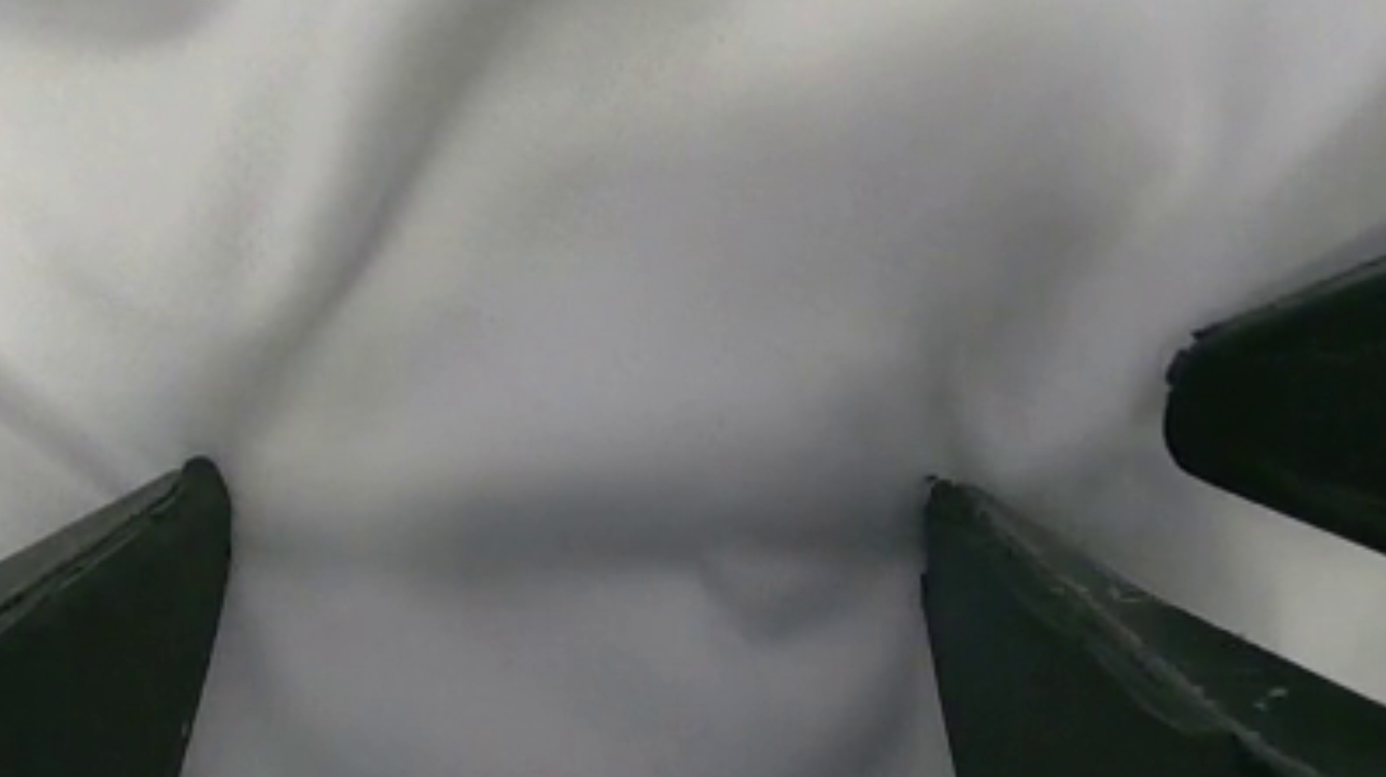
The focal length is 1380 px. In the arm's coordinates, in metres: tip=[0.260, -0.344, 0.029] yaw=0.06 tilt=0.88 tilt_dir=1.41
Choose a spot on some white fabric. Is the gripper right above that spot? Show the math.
White fabric: pixel (596, 36)
Spot straight below the gripper: (570, 507)
Gap right in the picture ≈ 0.002 m
Gap up in the picture ≈ 0.050 m
Picture right, in the arm's axes = (cos(yaw), sin(yaw)) = (cos(0.06), sin(0.06)) = (0.998, 0.060)
Picture up, in the arm's axes = (-sin(yaw), cos(yaw)) = (-0.060, 0.998)
Move = gap right × picture right + gap up × picture up = 0.002 × (0.998, 0.060) + 0.050 × (-0.060, 0.998) = (-0.001, 0.050) m
Target = tip + move = (0.260, -0.344) + (-0.001, 0.050) = (0.259, -0.294) m
Distance to move = √((-0.001)² + 0.050²) = 0.050 m
Lined up (within 0.02 m)? 0.050 ≥ 0.02, so no
